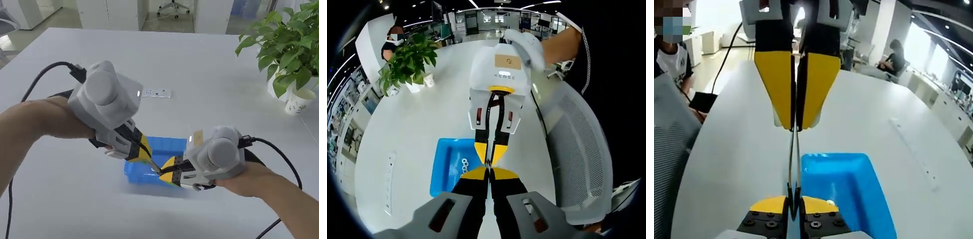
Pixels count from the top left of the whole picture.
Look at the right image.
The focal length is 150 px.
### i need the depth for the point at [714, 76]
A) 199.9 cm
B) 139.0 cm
A

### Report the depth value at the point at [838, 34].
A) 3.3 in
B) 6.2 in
A

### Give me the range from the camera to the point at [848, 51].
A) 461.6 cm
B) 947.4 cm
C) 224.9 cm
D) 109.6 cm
C

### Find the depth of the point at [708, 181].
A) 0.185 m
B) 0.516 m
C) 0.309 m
A

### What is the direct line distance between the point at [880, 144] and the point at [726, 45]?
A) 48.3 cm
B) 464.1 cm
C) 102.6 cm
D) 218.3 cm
B

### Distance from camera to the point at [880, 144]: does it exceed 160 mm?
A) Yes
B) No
A

